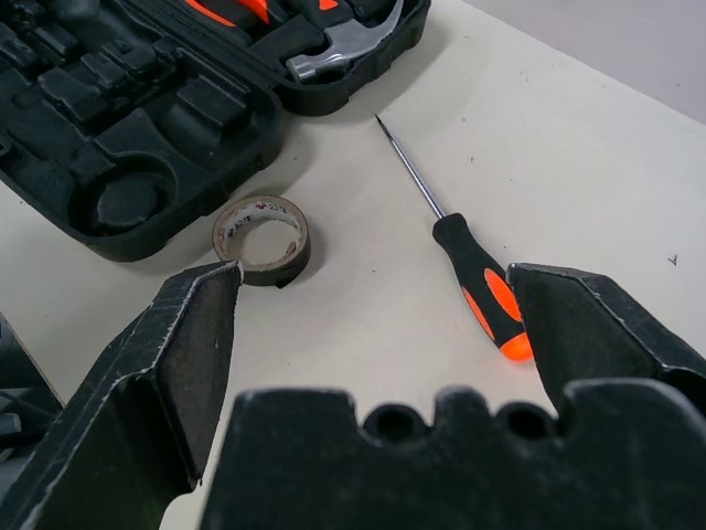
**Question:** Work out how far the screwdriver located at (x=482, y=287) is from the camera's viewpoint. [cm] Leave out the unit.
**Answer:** 21

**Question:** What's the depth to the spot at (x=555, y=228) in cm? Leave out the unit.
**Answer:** 24

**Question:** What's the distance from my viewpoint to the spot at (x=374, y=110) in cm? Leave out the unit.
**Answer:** 29

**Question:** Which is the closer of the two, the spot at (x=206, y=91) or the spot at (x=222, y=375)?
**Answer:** spot at (x=222, y=375)

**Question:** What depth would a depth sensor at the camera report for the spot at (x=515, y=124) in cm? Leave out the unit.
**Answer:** 26

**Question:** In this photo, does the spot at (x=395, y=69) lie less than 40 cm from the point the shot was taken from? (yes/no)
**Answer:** yes

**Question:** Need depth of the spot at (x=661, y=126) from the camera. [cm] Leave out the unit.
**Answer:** 26

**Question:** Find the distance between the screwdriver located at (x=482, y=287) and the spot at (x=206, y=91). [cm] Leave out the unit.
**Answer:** 21

